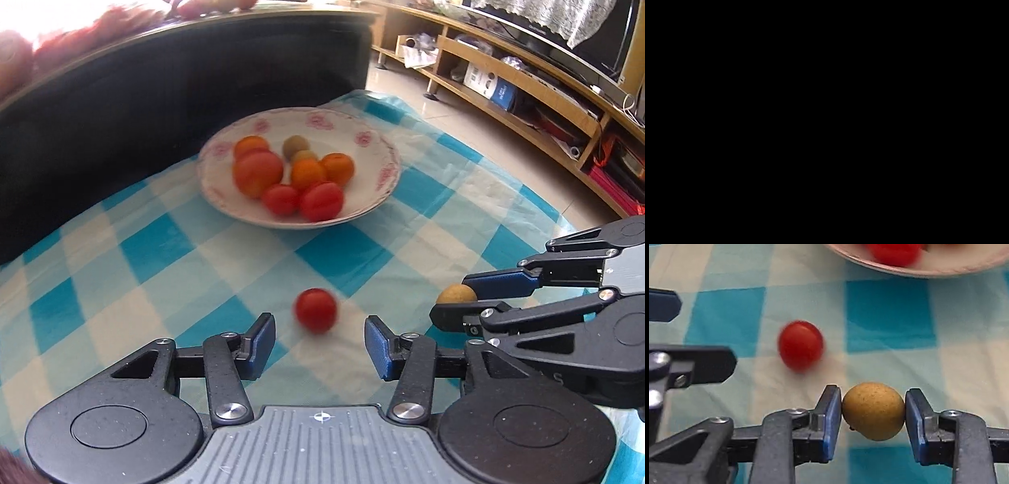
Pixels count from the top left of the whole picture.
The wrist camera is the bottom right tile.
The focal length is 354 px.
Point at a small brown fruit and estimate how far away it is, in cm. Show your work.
Pixel: (874, 411)
Endpoints: (873, 382), (873, 440)
Span in pixels = 440 - 382 = 58 px
True span ≈ 2.3 cm
Distance = focal length · true span / span in pixels = 354 · 2.3 / 58 = 14.0 cm
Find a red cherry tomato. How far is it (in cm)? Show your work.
Pixel: (799, 345)
Endpoints: (782, 327), (817, 363)
Span in pixels = √((817 - 782)² + (363 - 327)²) = 50 px
True span ≈ 2.7 cm
Distance = focal length · true span / span in pixels = 354 · 2.7 / 50 = 19.1 cm
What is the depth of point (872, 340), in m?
0.20
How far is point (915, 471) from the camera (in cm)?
15.9
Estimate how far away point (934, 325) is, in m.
0.21
